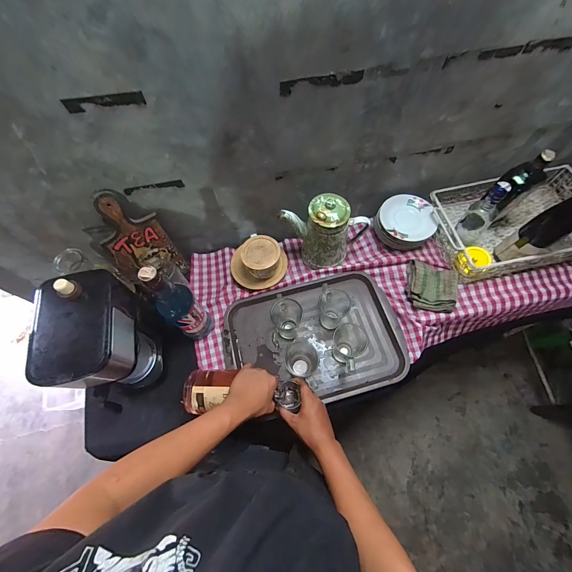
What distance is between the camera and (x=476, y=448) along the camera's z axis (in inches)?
49.83

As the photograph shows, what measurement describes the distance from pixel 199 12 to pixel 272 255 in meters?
0.451

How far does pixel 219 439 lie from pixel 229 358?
0.840ft

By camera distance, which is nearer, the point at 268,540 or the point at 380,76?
the point at 268,540

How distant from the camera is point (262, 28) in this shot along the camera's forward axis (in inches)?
16.07

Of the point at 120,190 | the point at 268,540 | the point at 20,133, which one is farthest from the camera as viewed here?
the point at 120,190

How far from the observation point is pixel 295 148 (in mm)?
594

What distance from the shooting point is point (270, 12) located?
395 millimetres

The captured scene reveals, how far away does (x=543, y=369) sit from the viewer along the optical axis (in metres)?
1.309

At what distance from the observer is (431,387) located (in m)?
1.315

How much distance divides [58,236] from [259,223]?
497mm

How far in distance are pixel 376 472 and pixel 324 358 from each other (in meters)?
0.861

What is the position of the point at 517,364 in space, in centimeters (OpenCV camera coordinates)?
(113.2, 38.5, 138.1)

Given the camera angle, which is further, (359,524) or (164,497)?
(359,524)

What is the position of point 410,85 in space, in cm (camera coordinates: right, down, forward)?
(23.4, -37.6, 53.1)

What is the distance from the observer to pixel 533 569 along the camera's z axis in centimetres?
110.3

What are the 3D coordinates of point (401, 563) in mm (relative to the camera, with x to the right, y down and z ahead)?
(142, 341, 348)

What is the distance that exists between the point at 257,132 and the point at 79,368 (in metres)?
0.524

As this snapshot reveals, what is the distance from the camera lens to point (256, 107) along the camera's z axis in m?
0.507

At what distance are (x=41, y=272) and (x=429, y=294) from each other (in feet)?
3.332

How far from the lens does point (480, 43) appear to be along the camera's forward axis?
19.11 inches

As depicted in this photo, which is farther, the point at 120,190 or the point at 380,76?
the point at 120,190

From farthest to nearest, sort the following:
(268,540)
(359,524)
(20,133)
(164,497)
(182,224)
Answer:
(182,224) > (20,133) > (359,524) > (164,497) > (268,540)
